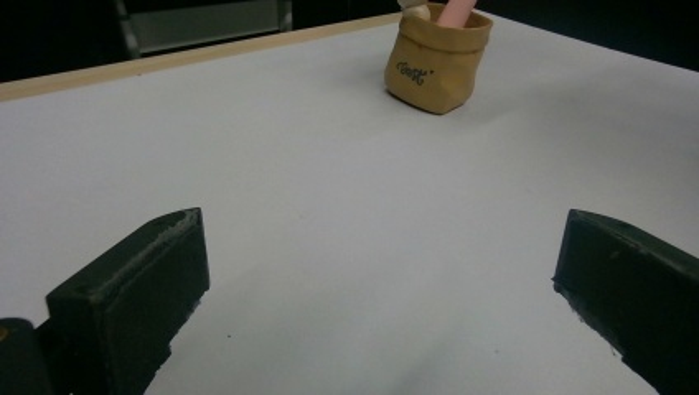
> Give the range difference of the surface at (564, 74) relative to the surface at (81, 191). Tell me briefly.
Approximately 23.6 centimetres.
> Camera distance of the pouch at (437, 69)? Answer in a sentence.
It's 30.6 centimetres away.
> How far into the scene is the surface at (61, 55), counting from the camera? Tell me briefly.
About 112.6 centimetres.
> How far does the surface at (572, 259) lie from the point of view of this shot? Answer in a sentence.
It's roughly 7.9 centimetres from the lens.
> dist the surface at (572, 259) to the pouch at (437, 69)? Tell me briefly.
Looks like 25.9 centimetres.
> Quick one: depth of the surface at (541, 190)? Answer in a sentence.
I'd say 26.3 centimetres.
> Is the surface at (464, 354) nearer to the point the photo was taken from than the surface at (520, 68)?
yes
